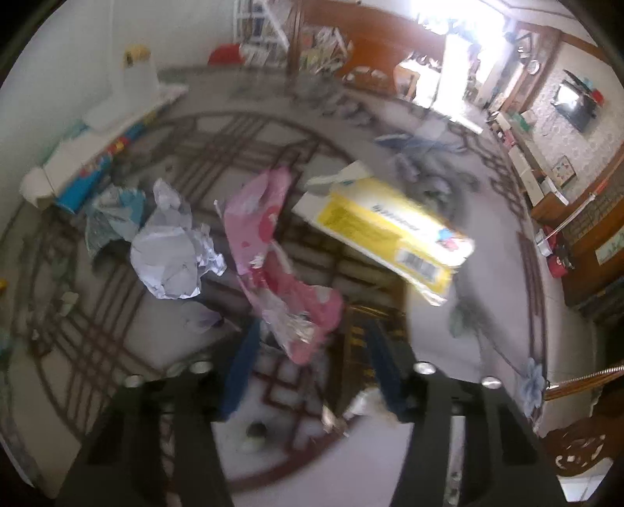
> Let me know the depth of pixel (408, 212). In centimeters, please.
15.6 centimeters
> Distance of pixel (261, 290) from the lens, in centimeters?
13.4 centimeters
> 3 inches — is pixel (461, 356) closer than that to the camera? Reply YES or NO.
NO
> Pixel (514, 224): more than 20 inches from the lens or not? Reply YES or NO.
NO
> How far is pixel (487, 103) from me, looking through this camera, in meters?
2.715 meters
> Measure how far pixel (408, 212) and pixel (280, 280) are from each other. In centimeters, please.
9.9 centimeters
